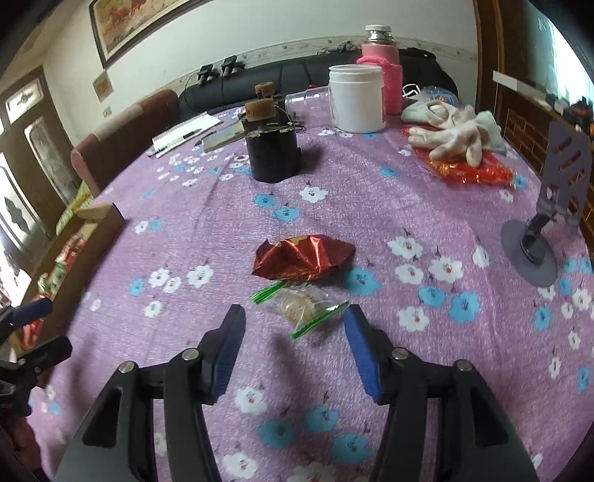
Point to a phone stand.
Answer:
(533, 243)

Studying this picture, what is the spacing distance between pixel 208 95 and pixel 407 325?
1633mm

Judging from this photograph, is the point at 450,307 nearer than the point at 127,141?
Yes

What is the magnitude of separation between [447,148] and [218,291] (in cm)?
28.5

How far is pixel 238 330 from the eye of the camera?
103mm

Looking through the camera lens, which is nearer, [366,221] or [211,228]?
[366,221]

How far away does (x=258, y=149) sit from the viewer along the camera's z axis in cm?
22.4

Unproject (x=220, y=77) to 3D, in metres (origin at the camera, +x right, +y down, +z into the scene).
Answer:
(-0.510, -1.168, 1.164)

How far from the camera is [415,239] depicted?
0.17 m

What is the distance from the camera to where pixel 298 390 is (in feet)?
0.38

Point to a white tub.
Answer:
[356,98]

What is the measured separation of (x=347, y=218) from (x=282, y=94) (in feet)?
4.19

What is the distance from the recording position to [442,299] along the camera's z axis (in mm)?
131

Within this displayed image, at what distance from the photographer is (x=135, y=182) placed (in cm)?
37.7

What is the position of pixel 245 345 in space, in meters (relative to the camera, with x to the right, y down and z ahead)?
(-0.033, 0.063, 0.139)

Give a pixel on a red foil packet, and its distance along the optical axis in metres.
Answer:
(302, 257), 0.140 metres

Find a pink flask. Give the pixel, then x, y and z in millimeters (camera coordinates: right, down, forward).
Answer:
[392,80], at (169, -295, 290)

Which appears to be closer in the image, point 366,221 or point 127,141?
point 366,221

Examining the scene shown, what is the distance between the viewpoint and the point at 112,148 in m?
0.97

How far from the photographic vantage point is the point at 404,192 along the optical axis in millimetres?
183

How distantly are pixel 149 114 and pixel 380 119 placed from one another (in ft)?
5.46
